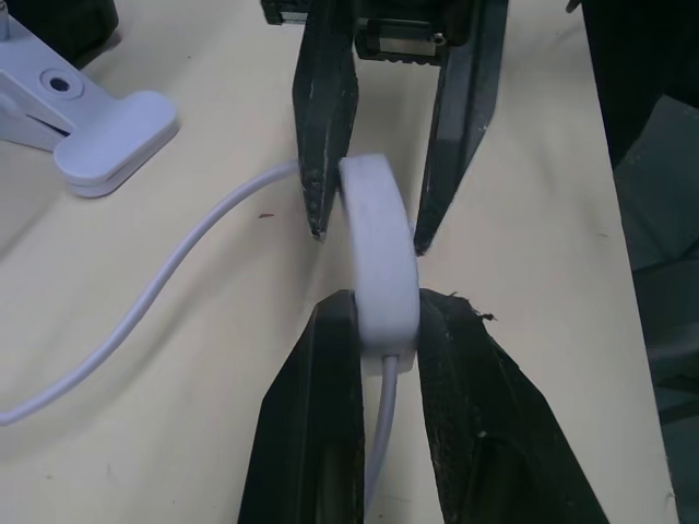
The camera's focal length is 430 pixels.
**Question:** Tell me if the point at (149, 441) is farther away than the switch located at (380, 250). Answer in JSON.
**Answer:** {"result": true}

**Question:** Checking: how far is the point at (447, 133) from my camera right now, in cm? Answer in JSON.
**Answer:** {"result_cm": 10.6}

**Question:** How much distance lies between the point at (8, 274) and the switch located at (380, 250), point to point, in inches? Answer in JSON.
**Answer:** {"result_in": 6.9}

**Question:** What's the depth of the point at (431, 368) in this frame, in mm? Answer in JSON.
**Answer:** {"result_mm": 78}

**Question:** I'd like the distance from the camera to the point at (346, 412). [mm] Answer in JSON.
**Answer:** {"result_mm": 63}

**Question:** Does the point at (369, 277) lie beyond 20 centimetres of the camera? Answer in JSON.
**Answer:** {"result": false}

